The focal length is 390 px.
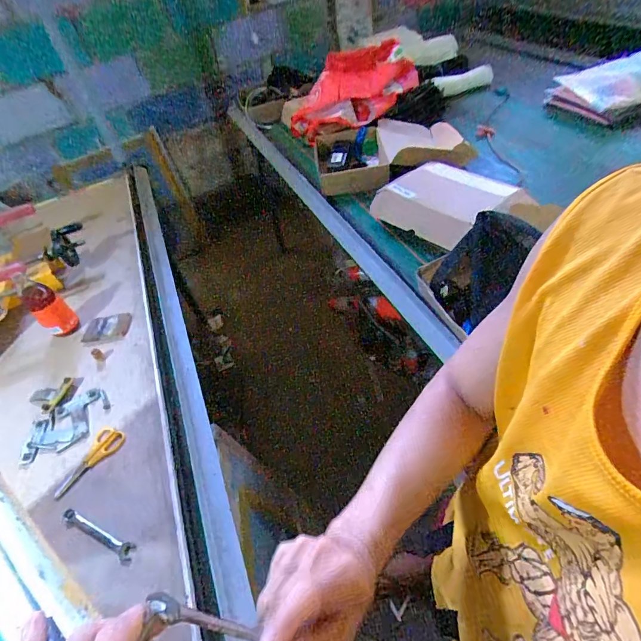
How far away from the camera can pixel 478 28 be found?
1476mm

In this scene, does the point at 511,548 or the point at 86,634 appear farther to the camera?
the point at 511,548

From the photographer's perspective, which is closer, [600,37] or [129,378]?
[129,378]

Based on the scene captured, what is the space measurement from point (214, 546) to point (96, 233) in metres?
0.975

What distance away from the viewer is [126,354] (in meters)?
0.821

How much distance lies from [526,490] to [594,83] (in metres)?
1.378

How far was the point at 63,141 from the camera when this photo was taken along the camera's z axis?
176.2 centimetres

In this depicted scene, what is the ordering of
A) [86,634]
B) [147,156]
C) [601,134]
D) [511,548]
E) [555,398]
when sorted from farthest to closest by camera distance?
[147,156], [601,134], [511,548], [555,398], [86,634]

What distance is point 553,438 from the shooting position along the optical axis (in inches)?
10.87

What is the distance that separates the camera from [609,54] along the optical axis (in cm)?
123.7

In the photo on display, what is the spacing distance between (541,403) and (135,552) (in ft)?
1.886

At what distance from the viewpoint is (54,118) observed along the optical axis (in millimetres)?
1666

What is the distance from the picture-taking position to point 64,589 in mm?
268

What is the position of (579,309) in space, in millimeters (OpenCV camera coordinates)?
(174, -7, 264)

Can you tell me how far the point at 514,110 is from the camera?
1.259 meters

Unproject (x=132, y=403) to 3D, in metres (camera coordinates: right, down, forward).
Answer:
(-0.349, 0.155, 0.730)

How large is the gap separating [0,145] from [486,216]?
199.2 cm

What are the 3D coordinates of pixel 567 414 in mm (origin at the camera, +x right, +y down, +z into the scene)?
(165, 63, 262)

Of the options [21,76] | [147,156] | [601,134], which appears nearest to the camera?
[601,134]

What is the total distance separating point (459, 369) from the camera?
0.434 meters

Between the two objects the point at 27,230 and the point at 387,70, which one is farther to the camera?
the point at 387,70

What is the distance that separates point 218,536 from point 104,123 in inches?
73.05

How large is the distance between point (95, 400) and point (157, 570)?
1.149 feet
